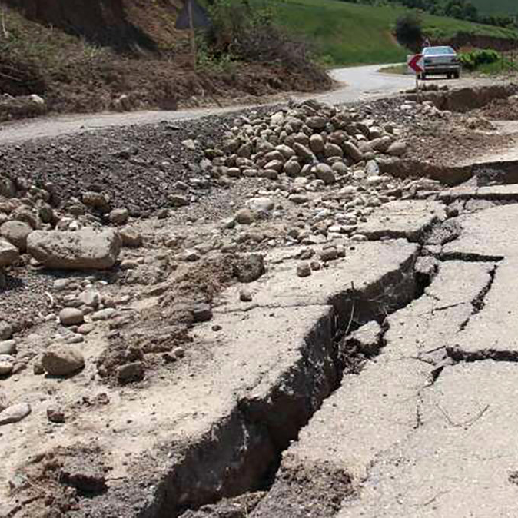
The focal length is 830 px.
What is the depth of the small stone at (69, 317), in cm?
442.2
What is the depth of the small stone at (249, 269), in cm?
509.8
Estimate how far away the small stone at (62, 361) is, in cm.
377.9
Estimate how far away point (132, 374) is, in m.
3.633
